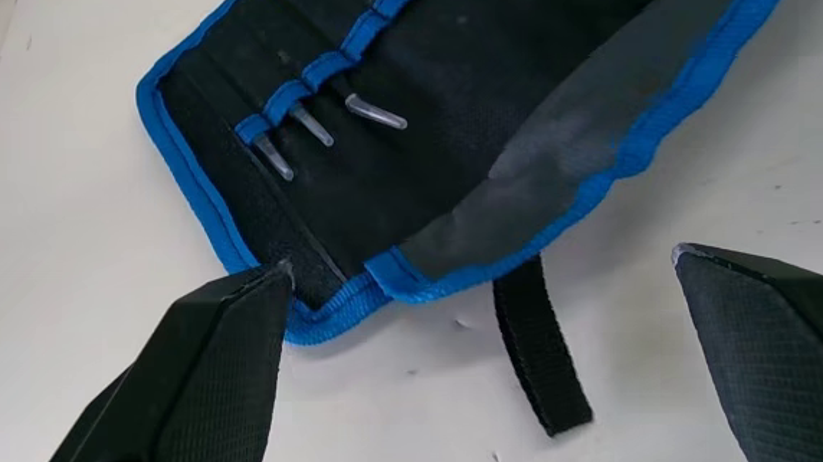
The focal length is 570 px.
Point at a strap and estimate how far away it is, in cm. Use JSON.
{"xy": [544, 351], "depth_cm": 12.5}
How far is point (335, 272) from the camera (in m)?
0.149
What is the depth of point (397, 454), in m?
0.126
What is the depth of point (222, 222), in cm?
16.9
